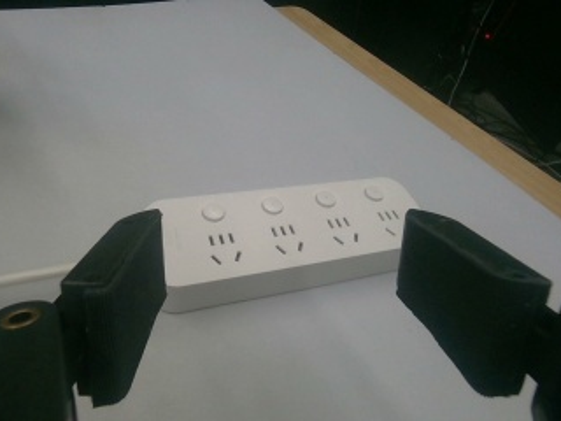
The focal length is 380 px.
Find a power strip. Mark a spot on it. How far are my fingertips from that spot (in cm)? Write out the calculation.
Where the fingertips would meet: pixel (269, 232), depth ≈ 11.2 cm
Power strip: pixel (262, 242), depth ≈ 24.4 cm
Ahead = object depth - fingertip depth = 24.4 - 11.2 = 13.2 cm
Right of the fingertips ≈ 0.6 cm
Down from the fingertips ≈ 1.4 cm
Straight-line distance = √(ahead² + right² + down²) = √(13.2² + 0.6² + 1.4²) = 13.3 cm
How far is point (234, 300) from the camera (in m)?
0.244
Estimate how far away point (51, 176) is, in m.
0.295
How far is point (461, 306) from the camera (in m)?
0.079
